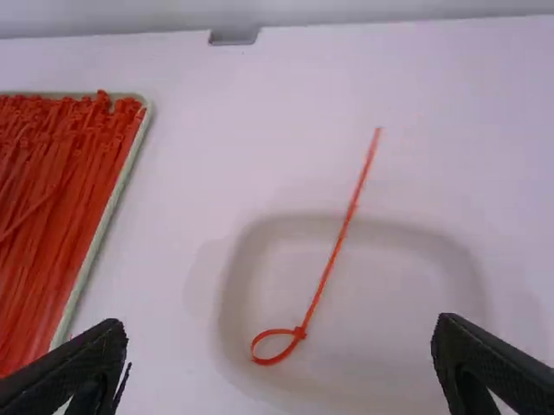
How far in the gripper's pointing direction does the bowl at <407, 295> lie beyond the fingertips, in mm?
Along where the gripper points, the separation between its tips and the bowl at <407, 295> is 137 millimetres.

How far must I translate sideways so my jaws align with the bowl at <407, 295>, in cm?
The lateral move that lines the hand up with the bowl at <407, 295> is 9.8 centimetres to the right.

